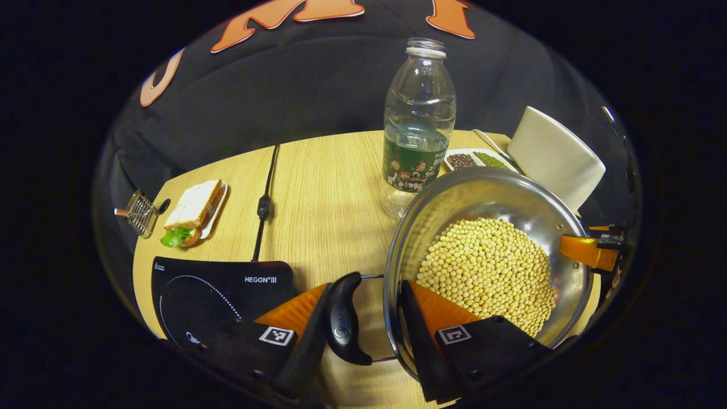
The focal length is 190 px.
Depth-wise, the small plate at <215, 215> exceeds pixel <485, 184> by 0.06 m.
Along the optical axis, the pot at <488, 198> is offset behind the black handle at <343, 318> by 0.09 m.
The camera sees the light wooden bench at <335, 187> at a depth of 0.27 m.
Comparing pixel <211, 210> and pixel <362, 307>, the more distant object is pixel <211, 210>.
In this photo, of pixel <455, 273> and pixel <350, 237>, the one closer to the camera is pixel <455, 273>.
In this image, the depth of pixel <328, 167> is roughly 0.30 m.
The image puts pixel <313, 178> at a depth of 0.28 m.
